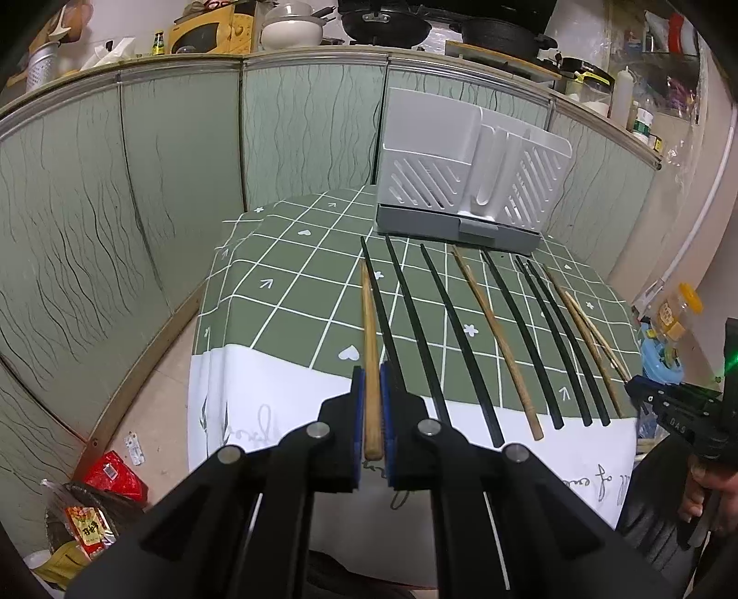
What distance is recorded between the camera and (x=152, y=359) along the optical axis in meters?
0.604

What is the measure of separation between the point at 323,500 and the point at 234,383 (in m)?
0.102

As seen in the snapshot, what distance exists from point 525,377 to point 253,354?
0.219m

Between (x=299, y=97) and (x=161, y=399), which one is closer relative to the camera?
(x=161, y=399)

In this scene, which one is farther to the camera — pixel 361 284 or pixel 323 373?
pixel 361 284

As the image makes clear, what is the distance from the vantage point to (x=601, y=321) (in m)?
0.278

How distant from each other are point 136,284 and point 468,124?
72.7 cm

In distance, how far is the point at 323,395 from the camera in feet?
0.595

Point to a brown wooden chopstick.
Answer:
(369,313)

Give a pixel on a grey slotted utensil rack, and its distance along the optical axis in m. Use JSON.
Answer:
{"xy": [466, 184], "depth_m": 0.305}

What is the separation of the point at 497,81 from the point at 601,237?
1.871 ft

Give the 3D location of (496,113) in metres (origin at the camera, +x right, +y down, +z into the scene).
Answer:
(0.174, -0.265, 0.293)

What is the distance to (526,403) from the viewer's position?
0.187 meters

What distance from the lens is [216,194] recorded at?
2.391 feet

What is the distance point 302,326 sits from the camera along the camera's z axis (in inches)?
8.79

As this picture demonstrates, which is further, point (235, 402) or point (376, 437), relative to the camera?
point (235, 402)

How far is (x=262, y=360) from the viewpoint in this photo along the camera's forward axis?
195 mm

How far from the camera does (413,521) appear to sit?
125 mm

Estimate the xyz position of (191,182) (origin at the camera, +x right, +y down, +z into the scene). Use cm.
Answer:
(-48.2, -33.6, 60.6)
